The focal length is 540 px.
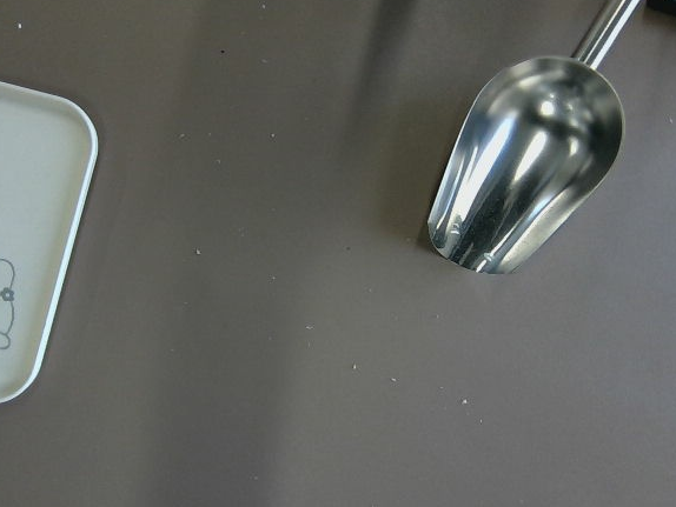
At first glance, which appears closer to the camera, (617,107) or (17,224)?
(617,107)

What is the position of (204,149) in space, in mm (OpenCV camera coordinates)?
(-96, -74, 387)

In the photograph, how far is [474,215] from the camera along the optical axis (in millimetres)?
371

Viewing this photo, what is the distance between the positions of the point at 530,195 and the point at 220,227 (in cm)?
21.4

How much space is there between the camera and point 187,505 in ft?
1.282

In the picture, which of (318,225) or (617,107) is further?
(318,225)

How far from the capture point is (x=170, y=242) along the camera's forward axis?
388 millimetres

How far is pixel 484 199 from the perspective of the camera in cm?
36.8

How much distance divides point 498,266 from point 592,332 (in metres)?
0.087

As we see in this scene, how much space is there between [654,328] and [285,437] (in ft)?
0.897

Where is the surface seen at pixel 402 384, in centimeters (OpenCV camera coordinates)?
(4.6, 9.3, 39.1)

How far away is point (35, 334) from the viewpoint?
1.265 feet

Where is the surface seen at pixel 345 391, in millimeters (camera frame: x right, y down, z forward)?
(5, 98, 391)

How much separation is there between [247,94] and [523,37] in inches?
7.91

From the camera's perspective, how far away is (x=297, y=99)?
1.272ft

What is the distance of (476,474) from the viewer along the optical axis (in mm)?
393

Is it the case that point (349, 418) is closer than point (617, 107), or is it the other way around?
point (617, 107)

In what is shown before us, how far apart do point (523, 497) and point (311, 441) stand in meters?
0.156

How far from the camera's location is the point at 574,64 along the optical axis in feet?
1.120

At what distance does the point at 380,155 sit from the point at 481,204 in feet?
0.255

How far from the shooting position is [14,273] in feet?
1.263
